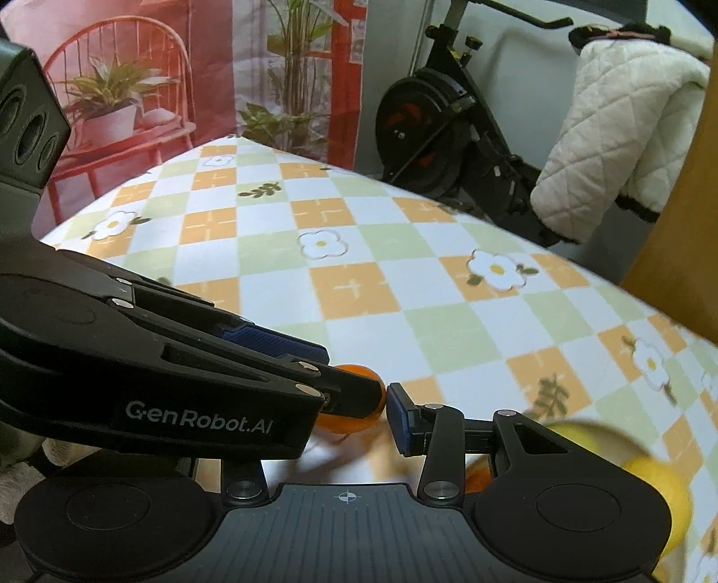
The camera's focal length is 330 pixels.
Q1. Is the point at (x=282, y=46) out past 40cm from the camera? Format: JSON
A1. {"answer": true}

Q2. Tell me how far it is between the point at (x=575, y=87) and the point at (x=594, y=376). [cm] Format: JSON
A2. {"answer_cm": 65.3}

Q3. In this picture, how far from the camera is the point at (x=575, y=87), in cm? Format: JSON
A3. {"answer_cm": 45.5}

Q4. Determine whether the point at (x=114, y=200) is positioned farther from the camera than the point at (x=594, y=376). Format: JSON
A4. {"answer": true}

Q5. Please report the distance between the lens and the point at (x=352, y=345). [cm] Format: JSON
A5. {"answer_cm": 21.3}

